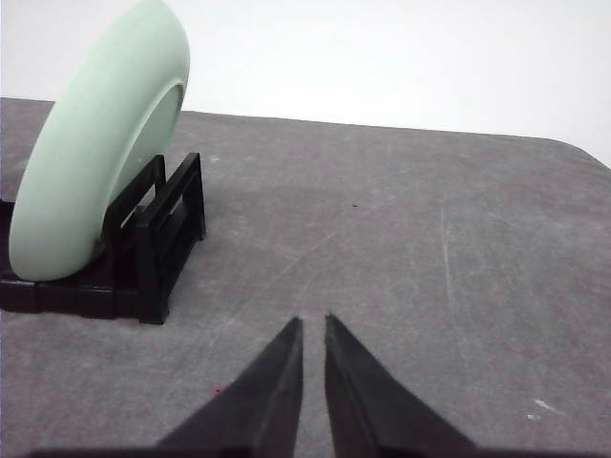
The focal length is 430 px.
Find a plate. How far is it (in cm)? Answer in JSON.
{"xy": [113, 116], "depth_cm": 21.9}
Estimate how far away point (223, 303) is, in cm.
31.5
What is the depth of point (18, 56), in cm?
66.8
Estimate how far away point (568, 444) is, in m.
0.238
